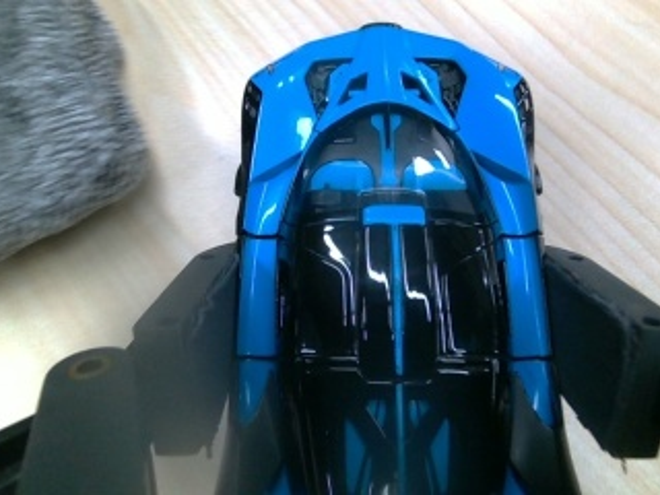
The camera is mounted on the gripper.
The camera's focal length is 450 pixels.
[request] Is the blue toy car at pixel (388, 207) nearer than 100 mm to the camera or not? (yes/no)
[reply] Yes.
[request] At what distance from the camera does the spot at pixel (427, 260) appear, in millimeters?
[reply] 78 mm.
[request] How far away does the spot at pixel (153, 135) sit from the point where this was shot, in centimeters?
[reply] 14.5 cm.
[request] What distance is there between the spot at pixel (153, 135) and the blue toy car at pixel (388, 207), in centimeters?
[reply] 9.7 cm.
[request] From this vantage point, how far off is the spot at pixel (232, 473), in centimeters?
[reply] 7.4 cm.
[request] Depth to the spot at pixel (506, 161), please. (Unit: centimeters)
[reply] 8.3 cm.
